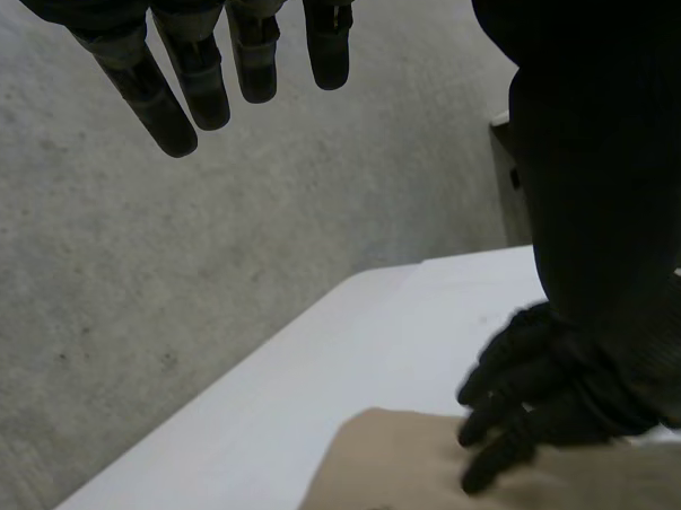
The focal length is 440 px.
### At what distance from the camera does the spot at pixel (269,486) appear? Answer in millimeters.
400 millimeters

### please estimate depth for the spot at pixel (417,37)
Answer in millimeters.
1336 millimeters

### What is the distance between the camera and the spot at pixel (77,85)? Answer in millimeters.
597 millimeters

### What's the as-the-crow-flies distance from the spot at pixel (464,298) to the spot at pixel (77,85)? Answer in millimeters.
612 millimeters

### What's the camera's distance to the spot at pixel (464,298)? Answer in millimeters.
641 millimeters

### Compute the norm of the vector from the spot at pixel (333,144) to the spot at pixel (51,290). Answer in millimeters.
628 millimeters

